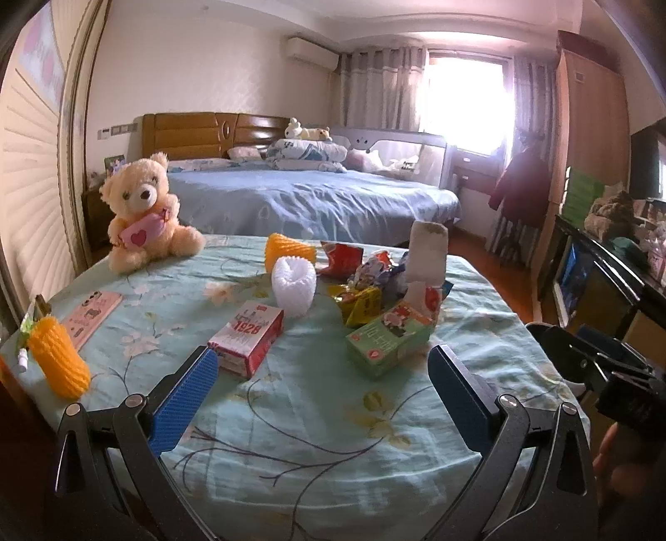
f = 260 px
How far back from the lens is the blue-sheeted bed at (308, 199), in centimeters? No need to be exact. The blue-sheeted bed at (308, 199) is at a depth of 72 centimeters.
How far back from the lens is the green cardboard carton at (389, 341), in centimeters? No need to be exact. The green cardboard carton at (389, 341) is at a depth of 25 centimeters.
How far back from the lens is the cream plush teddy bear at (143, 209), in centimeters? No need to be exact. The cream plush teddy bear at (143, 209) is at a depth of 36 centimeters.
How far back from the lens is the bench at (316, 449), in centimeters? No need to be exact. The bench at (316, 449) is at a depth of 17 centimeters.
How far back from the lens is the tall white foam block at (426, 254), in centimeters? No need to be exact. The tall white foam block at (426, 254) is at a depth of 29 centimeters.
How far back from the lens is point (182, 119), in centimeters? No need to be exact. Point (182, 119) is at a depth of 184 centimeters.
